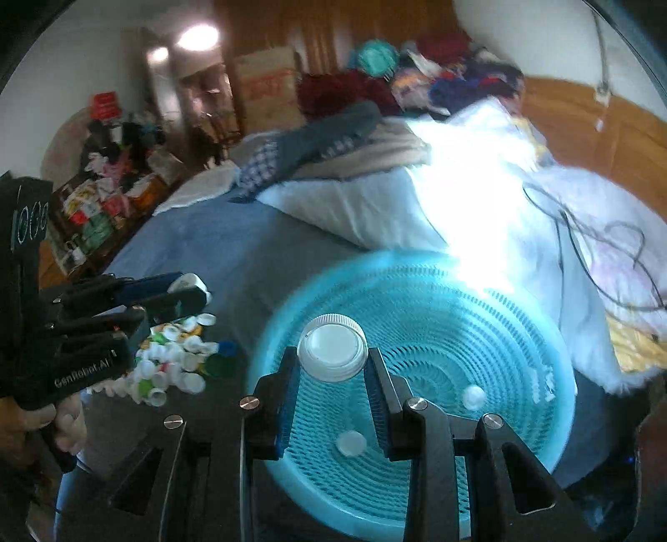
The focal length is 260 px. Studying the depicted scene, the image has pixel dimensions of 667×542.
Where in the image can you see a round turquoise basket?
[555,375]

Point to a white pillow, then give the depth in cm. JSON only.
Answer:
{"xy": [354, 209], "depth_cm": 62.9}

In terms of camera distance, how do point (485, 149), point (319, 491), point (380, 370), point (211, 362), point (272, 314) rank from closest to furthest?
1. point (380, 370)
2. point (319, 491)
3. point (211, 362)
4. point (272, 314)
5. point (485, 149)

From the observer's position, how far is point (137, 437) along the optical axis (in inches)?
10.78

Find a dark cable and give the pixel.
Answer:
(572, 239)

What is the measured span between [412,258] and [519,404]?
0.274 metres

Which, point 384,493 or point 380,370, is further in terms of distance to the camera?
point 384,493

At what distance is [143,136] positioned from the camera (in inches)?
56.80

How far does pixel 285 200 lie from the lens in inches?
29.87

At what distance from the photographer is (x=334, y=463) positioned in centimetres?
25.4

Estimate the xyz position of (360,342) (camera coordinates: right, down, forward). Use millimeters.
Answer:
(14, 25, 115)

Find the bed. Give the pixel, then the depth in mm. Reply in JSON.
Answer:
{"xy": [200, 250], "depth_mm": 660}

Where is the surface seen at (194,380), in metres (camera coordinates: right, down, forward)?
(-0.210, 0.144, 0.341)

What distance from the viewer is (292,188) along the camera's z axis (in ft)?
2.558

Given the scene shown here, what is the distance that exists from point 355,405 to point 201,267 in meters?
0.501

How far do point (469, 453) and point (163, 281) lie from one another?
0.654 ft

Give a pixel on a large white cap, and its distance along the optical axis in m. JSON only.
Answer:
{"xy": [332, 348], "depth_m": 0.114}

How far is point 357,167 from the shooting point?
2.482 ft

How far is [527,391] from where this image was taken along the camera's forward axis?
0.784ft

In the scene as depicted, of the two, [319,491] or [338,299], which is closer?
[319,491]

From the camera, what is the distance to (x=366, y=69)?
4.344 ft

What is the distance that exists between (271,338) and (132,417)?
1.027ft
